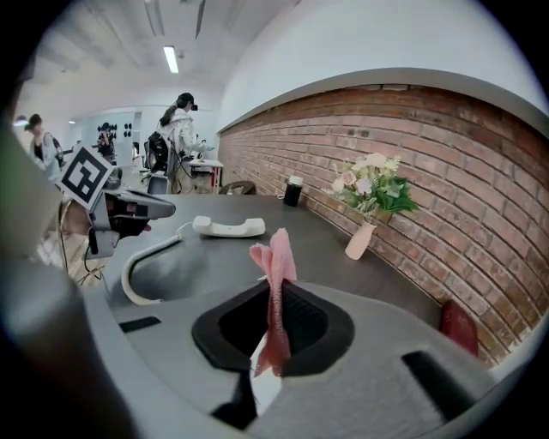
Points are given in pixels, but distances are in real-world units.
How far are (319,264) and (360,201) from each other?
0.205 metres

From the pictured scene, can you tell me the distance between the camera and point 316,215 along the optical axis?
0.664 m

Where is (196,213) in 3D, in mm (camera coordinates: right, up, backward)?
(-290, 6, -423)

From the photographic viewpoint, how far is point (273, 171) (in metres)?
1.051

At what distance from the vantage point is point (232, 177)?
7.062 feet

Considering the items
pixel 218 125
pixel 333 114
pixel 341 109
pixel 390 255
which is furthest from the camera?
pixel 218 125

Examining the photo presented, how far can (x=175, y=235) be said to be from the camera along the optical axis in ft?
0.906

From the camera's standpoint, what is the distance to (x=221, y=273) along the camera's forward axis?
0.243 metres

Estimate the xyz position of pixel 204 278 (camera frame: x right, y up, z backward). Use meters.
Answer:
(-0.142, -0.124, -0.220)

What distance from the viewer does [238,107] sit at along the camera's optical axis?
1.493 metres

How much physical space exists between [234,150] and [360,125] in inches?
82.69

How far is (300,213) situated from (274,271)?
0.544 meters

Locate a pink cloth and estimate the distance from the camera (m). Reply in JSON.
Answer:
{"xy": [277, 300], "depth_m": 0.094}

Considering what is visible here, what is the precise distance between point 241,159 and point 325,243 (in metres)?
1.741

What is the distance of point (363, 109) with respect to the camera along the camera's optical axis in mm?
411

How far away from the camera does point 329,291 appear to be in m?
0.079

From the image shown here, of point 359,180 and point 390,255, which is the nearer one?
point 359,180

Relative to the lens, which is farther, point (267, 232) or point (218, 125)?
point (218, 125)
